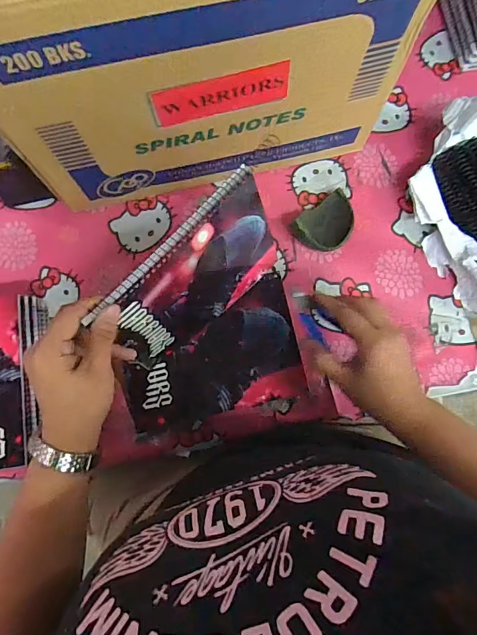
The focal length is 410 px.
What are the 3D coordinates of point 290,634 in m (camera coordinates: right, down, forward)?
(0.026, 0.156, 0.200)

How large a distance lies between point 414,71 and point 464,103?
5.81 inches

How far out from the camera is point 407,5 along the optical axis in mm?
355

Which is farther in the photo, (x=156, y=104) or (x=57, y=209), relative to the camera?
(x=57, y=209)

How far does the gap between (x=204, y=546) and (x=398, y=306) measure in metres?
0.402

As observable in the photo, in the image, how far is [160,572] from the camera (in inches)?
9.28

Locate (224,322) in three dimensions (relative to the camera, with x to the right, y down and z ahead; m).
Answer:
(-0.017, 0.006, 0.477)

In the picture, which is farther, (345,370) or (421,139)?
(421,139)

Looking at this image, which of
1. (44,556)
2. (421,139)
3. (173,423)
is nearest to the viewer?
(44,556)

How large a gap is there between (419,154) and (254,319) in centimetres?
35.0

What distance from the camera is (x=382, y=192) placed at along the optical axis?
570 mm

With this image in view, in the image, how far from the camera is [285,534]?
0.236 m

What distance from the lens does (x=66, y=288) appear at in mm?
543

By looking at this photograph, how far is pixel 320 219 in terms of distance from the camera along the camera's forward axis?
55.0 centimetres

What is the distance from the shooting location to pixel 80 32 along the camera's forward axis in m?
0.315

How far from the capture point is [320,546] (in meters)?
0.227

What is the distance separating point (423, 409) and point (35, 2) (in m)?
0.450

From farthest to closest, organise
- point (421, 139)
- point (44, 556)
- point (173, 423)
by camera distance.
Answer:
1. point (421, 139)
2. point (173, 423)
3. point (44, 556)

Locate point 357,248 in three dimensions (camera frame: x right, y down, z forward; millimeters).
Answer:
(160, -93, 551)

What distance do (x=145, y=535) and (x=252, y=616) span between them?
0.286 ft

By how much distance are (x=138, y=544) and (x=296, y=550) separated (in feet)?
0.333

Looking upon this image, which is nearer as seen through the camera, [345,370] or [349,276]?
[345,370]

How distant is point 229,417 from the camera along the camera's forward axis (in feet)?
1.684
